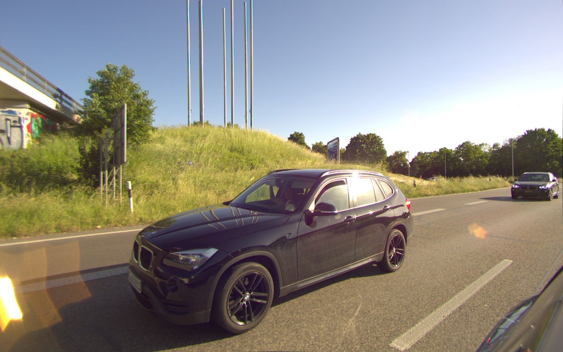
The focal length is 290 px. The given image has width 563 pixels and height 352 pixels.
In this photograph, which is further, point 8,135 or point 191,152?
point 191,152

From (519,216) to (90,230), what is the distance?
13.0 metres

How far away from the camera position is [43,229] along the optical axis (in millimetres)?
6981

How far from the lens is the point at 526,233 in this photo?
7137 millimetres

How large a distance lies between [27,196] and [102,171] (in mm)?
2824

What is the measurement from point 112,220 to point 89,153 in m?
4.60

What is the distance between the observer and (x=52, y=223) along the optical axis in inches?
278

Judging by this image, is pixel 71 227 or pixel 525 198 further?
pixel 525 198

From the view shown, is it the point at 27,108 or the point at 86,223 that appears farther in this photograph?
the point at 27,108

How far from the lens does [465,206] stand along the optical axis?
12574 millimetres

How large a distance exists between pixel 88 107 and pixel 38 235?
1389cm

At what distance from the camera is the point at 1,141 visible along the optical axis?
49.8ft

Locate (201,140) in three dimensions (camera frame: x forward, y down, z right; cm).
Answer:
(2584, -272, -682)

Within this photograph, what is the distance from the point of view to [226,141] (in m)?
26.4

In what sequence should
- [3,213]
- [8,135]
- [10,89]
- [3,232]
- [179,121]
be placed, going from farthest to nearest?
1. [179,121]
2. [8,135]
3. [10,89]
4. [3,213]
5. [3,232]

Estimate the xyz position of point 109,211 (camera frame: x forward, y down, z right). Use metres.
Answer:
(8.03, 1.02, -4.65)

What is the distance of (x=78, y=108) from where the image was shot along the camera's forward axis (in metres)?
21.9

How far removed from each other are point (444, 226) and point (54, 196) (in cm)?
1121

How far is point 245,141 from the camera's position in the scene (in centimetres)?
2778

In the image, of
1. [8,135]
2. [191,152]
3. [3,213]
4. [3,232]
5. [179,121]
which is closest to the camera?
[3,232]

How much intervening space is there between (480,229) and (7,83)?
1934 centimetres

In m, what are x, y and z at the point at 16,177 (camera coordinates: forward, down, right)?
(9.58, 0.17, -8.59)

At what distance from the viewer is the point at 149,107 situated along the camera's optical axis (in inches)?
789
